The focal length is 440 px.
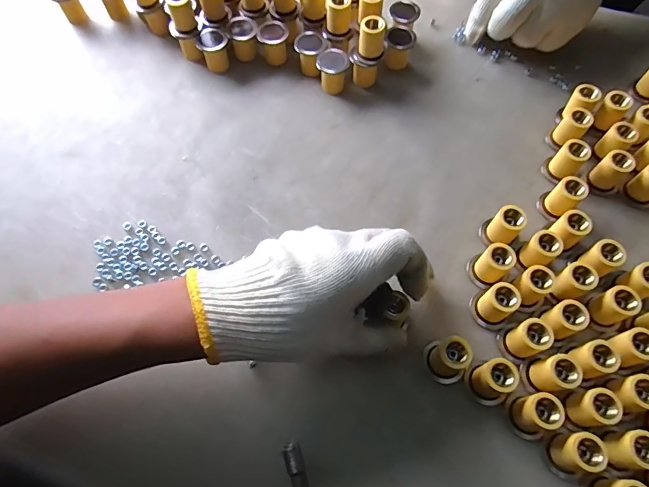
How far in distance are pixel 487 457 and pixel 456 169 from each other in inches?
9.22

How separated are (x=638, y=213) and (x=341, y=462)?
321mm

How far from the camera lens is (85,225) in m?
0.361

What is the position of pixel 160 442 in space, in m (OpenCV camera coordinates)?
(-0.109, 0.133, 0.290)

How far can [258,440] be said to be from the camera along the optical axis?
290 mm

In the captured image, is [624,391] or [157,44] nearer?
[624,391]

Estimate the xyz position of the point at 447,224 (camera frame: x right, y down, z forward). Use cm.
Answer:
(10.5, -1.6, 37.1)

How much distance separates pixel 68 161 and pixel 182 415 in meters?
0.252

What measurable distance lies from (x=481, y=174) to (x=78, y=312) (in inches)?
13.05

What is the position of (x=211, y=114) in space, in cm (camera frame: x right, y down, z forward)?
(-10.9, -12.5, 42.2)

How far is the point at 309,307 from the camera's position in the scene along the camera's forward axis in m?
0.248

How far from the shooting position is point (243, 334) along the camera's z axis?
24.5 centimetres

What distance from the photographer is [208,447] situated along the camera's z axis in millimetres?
290

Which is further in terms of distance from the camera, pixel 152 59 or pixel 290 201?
pixel 152 59

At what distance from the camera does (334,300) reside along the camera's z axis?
0.832ft

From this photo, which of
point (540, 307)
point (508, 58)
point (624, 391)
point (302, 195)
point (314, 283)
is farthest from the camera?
point (508, 58)

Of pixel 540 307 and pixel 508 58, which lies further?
pixel 508 58

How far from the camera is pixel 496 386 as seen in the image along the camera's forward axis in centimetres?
28.3

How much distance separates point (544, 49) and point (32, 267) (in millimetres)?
497

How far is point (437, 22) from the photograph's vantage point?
1.524 ft

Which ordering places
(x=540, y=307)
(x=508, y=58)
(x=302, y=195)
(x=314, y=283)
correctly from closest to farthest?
(x=314, y=283), (x=540, y=307), (x=302, y=195), (x=508, y=58)

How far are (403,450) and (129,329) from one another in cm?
19.7

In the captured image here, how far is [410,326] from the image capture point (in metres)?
0.330
